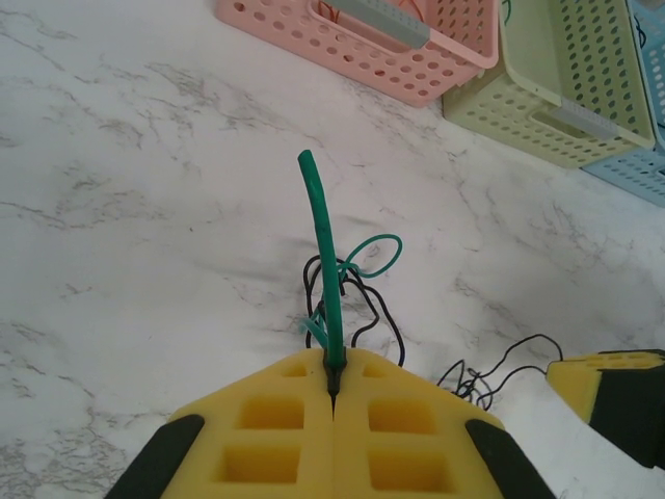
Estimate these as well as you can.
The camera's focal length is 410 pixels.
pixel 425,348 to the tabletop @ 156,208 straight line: 8.5 inches.
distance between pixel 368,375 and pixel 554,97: 13.5 inches.
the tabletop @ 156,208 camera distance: 9.7 inches.
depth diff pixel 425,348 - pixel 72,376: 4.1 inches.
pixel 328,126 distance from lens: 12.7 inches.
